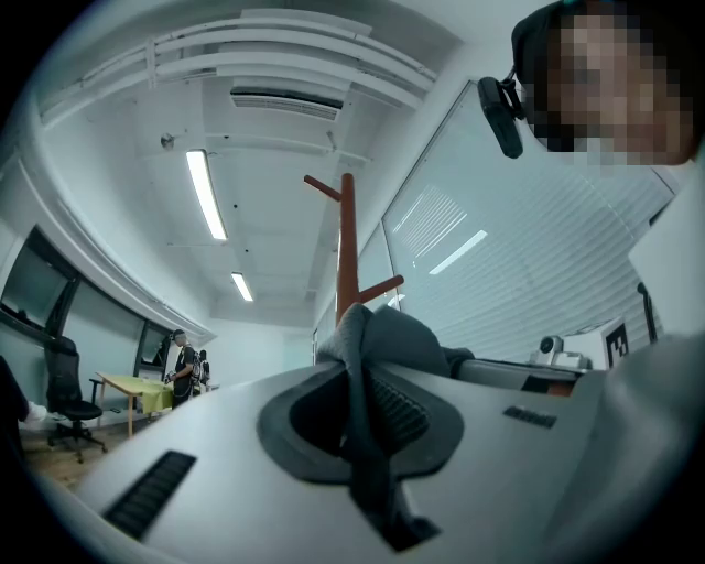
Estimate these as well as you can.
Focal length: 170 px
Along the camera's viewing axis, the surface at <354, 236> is 0.8 feet out.
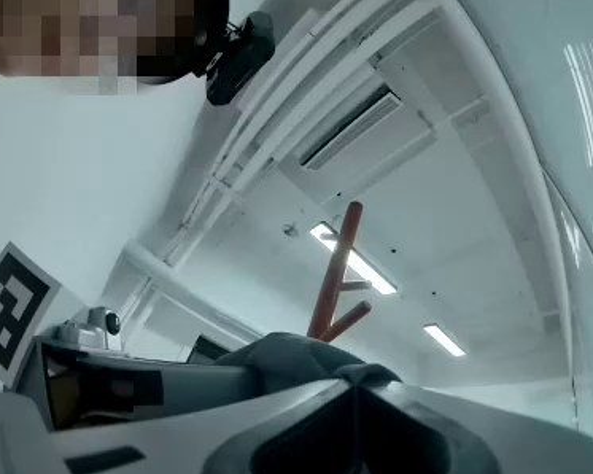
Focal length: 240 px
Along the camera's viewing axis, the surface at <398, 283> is 9.7 feet out.
